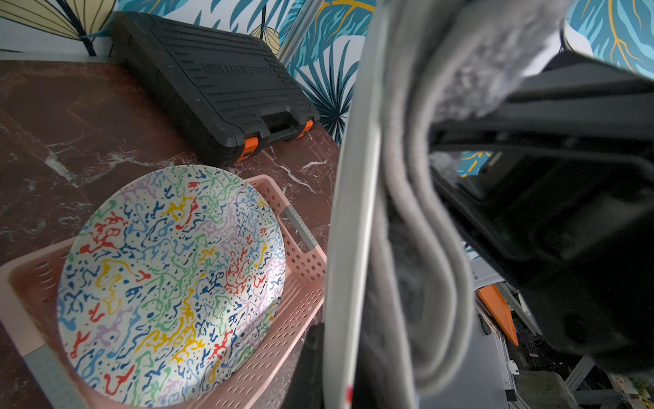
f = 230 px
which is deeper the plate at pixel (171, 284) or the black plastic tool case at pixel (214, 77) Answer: The black plastic tool case.
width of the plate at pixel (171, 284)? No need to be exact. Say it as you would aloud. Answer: Two hundred forty-one millimetres.
